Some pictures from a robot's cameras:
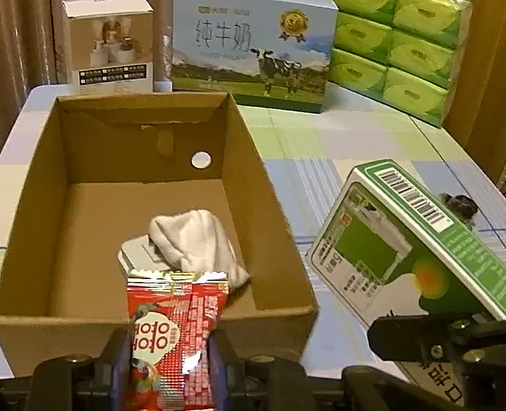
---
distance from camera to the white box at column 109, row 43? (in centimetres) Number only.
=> 63.8
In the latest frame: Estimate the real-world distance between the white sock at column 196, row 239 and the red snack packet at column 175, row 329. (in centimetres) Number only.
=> 27.3
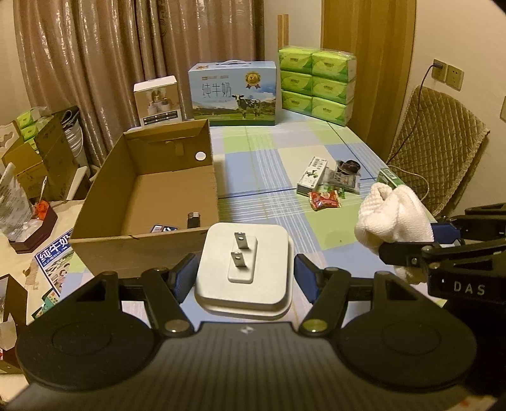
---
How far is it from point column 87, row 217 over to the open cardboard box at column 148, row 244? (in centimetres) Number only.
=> 14.0
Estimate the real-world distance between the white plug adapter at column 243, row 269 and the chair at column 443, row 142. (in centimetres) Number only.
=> 100.0
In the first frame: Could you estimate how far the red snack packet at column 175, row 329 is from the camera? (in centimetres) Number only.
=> 15.1
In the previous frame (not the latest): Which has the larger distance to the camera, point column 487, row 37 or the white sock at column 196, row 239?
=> point column 487, row 37
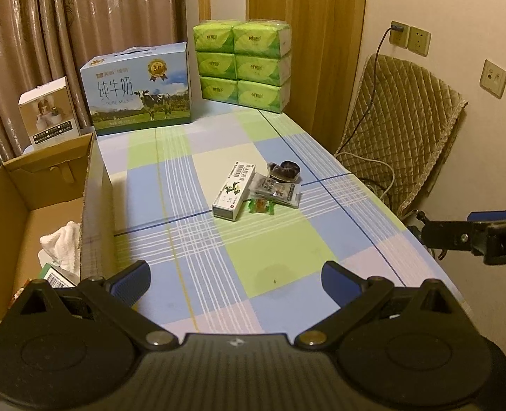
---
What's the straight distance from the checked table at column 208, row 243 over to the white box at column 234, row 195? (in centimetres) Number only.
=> 9.2
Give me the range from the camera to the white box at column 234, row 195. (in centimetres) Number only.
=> 43.3
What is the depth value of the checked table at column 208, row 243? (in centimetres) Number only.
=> 39.5
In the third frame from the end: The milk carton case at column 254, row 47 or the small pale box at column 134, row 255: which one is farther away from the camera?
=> milk carton case
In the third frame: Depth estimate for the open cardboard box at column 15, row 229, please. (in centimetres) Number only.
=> 33.5
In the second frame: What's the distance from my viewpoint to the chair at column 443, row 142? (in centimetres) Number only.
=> 68.0
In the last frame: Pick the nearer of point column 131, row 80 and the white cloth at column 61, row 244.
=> white cloth at column 61, row 244
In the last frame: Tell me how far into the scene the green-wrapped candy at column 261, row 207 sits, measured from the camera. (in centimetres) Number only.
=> 44.3
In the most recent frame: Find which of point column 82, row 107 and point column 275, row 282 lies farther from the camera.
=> point column 82, row 107
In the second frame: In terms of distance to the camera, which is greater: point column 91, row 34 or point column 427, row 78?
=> point column 91, row 34
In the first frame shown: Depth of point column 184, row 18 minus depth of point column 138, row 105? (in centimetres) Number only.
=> 18.6
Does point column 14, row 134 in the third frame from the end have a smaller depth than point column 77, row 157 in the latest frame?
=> no
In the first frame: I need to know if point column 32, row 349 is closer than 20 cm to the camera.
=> no
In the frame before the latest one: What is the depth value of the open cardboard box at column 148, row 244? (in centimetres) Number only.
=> 26.6
